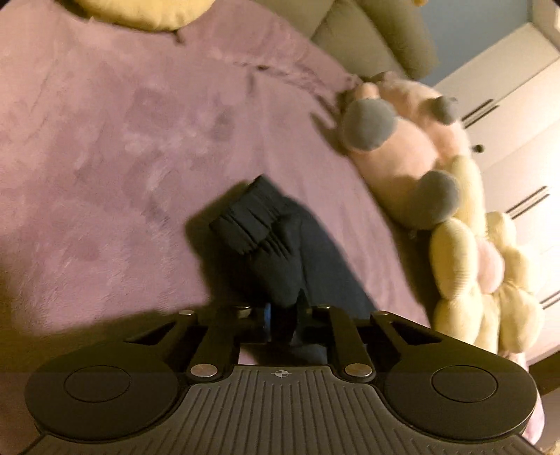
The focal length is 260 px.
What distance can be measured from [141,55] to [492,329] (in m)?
0.784

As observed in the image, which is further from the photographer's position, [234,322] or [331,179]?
[331,179]

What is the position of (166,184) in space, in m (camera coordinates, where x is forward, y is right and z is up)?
(0.164, -0.078, 0.032)

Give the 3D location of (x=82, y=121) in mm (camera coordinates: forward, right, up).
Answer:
(130, -137, 77)

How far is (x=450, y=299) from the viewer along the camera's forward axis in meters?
0.378

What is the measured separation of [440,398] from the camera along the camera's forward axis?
0.144 ft

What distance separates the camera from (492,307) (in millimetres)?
448

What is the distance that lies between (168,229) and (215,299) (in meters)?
0.052

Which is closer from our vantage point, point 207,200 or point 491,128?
point 207,200

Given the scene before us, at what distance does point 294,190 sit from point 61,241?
222 mm

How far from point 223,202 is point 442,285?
14.77 inches

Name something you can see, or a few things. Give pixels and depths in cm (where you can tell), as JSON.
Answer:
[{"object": "soft purple bed cover", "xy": [105, 140], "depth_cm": 14.0}, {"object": "big dark blue cloth jacket", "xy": [280, 252]}]

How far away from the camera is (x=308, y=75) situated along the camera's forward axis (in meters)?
0.532

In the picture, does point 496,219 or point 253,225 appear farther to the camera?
point 496,219

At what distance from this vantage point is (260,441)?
3.9cm

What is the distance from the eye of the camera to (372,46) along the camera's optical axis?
34.33 inches

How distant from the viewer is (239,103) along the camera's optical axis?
0.941 feet

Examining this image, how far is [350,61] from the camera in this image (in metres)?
0.889
